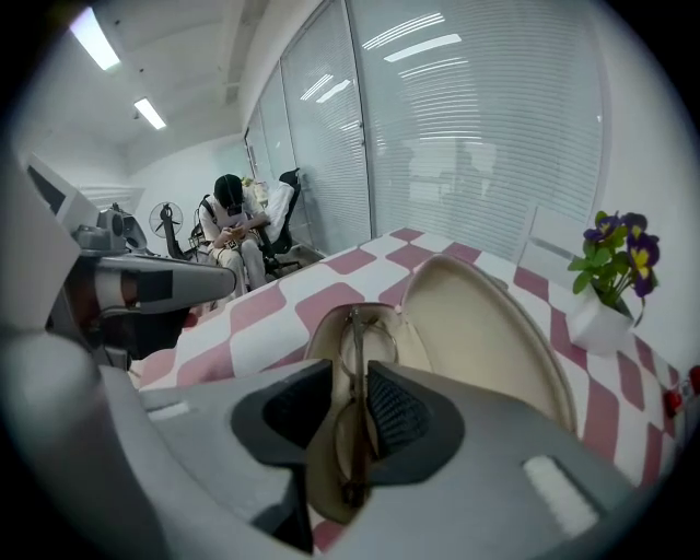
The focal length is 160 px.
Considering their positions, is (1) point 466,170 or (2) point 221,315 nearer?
(2) point 221,315

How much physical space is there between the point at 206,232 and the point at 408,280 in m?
1.478

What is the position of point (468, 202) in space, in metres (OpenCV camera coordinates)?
(0.491, -0.332, 0.570)

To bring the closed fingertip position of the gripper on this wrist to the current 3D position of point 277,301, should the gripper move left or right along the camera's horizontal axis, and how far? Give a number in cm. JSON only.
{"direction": "left", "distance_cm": 10.1}

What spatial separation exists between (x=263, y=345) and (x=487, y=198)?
818 mm

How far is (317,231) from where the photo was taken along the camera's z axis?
1.866 meters

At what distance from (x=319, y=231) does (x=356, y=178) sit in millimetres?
908

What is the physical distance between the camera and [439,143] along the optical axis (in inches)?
21.06

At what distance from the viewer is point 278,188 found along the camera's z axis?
133.9 cm

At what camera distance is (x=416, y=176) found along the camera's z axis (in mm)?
704

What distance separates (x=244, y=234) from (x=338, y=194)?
815 millimetres

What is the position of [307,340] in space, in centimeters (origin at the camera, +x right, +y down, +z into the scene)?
(-4.7, 6.3, 16.9)

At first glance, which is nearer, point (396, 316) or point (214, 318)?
point (396, 316)

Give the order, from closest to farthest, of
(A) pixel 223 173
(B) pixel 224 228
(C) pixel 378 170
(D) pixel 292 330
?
(D) pixel 292 330, (C) pixel 378 170, (B) pixel 224 228, (A) pixel 223 173

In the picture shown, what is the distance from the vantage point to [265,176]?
2.684m

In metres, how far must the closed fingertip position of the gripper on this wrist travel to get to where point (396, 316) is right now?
0.074

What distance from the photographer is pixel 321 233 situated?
1.820 meters

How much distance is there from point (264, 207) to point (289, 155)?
0.673m

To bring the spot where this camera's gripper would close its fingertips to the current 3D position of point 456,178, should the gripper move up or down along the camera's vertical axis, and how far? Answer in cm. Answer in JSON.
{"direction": "up", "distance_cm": 48.8}

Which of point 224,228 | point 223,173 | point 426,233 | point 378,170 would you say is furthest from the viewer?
point 223,173

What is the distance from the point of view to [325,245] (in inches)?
73.21

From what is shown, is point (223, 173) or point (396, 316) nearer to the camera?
point (396, 316)

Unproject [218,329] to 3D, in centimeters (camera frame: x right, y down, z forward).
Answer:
(-18.5, 6.6, 19.0)

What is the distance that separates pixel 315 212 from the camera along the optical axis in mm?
1700

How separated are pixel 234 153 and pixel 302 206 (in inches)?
138.47

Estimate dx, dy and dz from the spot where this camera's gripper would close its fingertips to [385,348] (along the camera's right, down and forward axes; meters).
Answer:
(0.037, 0.005, 0.032)

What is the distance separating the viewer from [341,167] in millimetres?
1067
